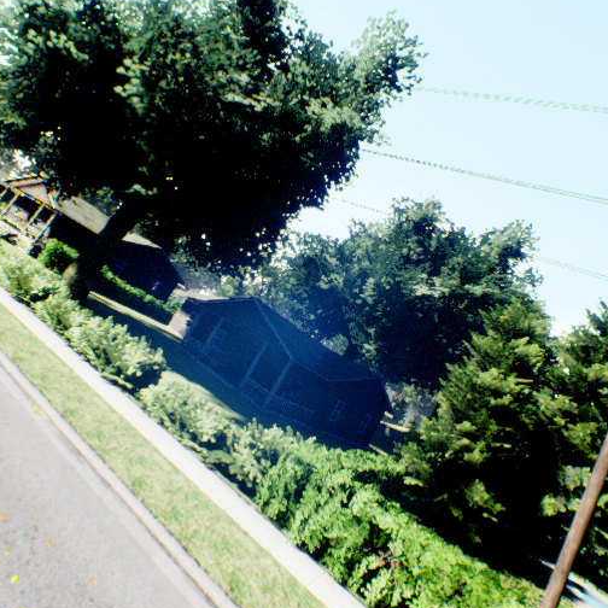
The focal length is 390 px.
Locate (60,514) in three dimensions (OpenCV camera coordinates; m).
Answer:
(-3.45, 3.01, 5.85)

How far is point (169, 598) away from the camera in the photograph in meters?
5.39

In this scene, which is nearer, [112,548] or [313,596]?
[112,548]

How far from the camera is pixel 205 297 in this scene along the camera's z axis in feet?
135

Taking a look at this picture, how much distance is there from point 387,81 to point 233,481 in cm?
2148

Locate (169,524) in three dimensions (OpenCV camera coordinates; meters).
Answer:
(-2.25, 3.74, 6.83)

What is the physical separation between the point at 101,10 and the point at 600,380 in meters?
44.7

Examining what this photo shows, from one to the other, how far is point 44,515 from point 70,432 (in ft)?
8.83

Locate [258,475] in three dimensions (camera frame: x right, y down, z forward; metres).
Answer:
(-1.11, 4.38, 10.07)

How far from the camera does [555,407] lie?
34.4 meters

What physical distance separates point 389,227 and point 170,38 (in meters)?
38.0

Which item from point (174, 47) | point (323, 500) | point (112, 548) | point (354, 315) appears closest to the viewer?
point (112, 548)

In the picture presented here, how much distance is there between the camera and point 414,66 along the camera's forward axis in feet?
65.4

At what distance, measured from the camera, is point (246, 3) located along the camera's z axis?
20835mm

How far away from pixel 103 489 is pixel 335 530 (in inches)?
183

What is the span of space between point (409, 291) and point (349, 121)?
19634 mm

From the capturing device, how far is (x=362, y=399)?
31023 mm

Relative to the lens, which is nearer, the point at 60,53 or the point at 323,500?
the point at 323,500

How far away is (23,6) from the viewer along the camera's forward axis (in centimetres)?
1929

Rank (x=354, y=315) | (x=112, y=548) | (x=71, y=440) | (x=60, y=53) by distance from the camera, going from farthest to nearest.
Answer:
1. (x=354, y=315)
2. (x=60, y=53)
3. (x=71, y=440)
4. (x=112, y=548)

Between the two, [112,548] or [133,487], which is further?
[133,487]

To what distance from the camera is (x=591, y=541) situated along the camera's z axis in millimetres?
27920

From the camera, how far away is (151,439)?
391 inches
